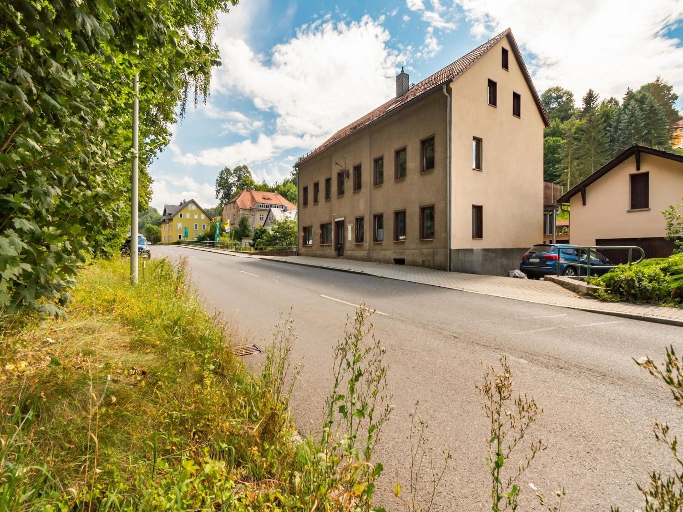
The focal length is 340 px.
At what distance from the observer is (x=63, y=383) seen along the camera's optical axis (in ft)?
7.99

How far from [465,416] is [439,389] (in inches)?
21.3

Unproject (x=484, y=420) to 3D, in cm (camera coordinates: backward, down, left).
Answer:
(-317, 155, -134)

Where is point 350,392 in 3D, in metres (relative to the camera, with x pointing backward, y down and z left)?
(-1.99, 0.80, -0.06)

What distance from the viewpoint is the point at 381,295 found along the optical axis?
32.3ft

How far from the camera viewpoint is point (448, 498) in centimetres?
222

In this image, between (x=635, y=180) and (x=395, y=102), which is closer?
(x=635, y=180)

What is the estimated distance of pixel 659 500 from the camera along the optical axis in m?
1.11

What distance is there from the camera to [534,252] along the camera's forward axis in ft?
49.8

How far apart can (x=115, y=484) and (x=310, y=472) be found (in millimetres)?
1024

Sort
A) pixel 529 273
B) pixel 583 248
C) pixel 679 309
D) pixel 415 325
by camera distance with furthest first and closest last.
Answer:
pixel 529 273
pixel 583 248
pixel 679 309
pixel 415 325

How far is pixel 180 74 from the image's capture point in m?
11.1

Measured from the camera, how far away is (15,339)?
2855 mm

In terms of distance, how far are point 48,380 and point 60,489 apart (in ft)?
3.57

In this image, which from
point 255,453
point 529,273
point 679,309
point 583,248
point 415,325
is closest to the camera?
point 255,453

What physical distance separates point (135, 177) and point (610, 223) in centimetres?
2275

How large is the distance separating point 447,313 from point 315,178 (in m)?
22.0

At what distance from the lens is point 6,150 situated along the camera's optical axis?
8.55ft

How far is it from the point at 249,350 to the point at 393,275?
10000 mm

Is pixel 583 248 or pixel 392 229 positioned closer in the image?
pixel 583 248

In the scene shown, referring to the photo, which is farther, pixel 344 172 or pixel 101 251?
pixel 344 172

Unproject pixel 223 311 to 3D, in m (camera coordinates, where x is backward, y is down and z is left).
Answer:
(-7.36, 1.20, 2.57)

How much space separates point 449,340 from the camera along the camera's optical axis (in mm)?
5543
